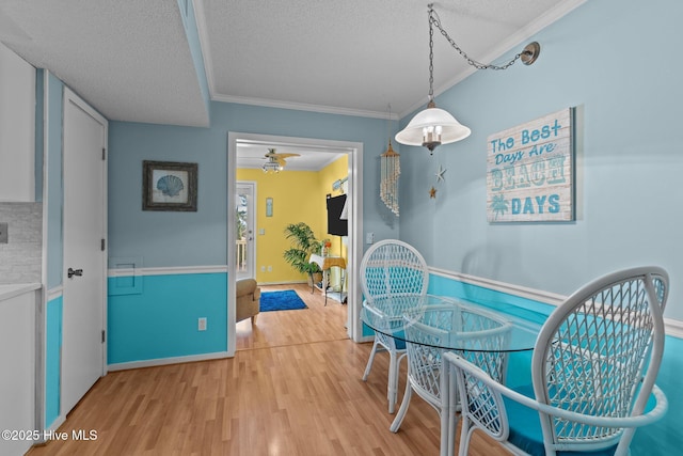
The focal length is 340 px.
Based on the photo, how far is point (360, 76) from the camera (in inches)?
106

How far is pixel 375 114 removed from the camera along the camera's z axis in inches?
139

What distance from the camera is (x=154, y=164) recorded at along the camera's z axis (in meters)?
2.90

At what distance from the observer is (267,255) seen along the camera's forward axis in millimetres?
6812

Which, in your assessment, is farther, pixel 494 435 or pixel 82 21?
pixel 82 21

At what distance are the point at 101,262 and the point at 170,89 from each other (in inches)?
59.8

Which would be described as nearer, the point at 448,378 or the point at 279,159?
the point at 448,378

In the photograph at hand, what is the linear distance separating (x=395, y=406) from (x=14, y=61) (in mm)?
2933

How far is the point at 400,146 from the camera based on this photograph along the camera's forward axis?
11.9 feet

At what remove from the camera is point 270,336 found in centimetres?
365

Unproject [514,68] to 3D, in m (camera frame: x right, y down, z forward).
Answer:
(1.11, -1.02, 2.16)

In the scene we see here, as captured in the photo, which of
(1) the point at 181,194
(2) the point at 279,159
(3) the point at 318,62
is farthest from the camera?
(2) the point at 279,159

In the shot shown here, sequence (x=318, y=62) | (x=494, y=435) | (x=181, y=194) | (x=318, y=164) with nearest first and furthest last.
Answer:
(x=494, y=435), (x=318, y=62), (x=181, y=194), (x=318, y=164)

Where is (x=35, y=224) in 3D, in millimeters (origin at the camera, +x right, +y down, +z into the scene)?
(-1720, -18, 1896)

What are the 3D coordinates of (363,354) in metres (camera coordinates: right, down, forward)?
(0.21, 1.19, 3.18)

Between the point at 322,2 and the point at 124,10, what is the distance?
0.96 metres

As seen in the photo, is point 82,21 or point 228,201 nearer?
point 82,21

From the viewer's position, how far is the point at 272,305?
508 centimetres

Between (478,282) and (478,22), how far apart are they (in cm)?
170

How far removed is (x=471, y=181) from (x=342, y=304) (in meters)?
3.20

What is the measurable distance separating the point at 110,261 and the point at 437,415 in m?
2.78

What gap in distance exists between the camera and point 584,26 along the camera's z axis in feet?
5.71

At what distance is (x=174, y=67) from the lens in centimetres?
192
